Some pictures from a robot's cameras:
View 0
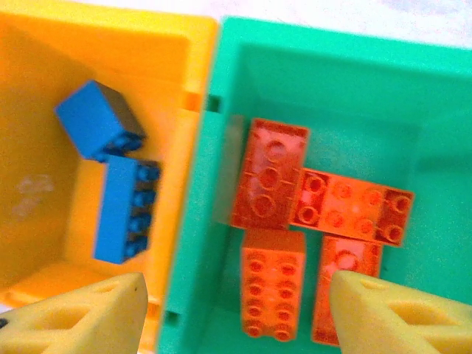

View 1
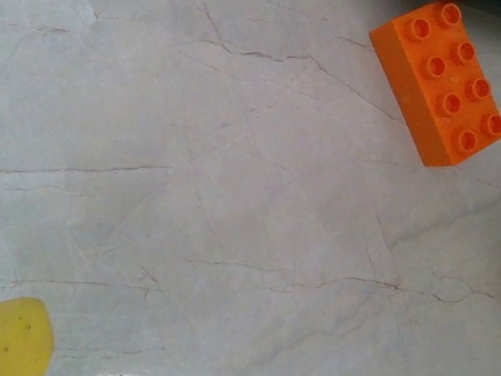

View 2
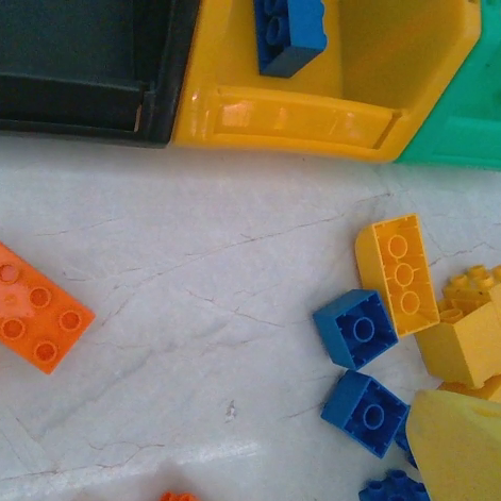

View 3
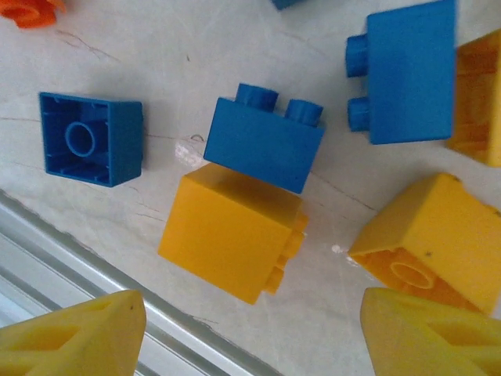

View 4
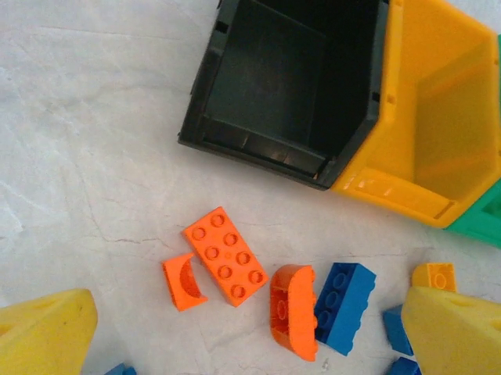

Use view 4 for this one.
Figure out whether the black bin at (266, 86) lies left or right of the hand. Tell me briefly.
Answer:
Right!
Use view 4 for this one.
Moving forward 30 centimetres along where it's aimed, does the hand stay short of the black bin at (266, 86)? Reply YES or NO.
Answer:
NO
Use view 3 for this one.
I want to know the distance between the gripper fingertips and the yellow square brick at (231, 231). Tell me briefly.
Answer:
That's about 2.3 centimetres.
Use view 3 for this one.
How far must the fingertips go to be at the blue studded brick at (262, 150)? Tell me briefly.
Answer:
About 4.7 centimetres.
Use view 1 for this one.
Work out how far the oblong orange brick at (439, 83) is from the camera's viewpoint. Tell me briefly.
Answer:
Estimated at 18.1 centimetres.
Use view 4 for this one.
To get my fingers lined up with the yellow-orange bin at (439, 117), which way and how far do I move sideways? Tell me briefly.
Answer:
Roughly 18.9 centimetres right.
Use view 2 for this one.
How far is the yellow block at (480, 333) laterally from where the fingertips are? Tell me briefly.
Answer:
Probably 15.8 centimetres right.
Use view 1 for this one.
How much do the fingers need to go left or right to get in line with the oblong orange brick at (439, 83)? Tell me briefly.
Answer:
Estimate: 6.6 centimetres right.
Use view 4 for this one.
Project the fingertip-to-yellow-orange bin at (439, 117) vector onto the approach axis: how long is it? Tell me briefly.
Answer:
About 23.1 centimetres.
